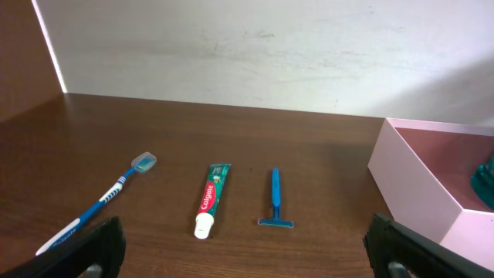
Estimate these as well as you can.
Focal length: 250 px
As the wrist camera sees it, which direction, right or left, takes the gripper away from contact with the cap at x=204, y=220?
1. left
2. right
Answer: 2.
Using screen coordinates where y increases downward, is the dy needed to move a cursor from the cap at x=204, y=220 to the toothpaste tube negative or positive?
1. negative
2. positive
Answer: 1.
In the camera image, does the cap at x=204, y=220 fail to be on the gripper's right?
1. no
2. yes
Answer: 2.
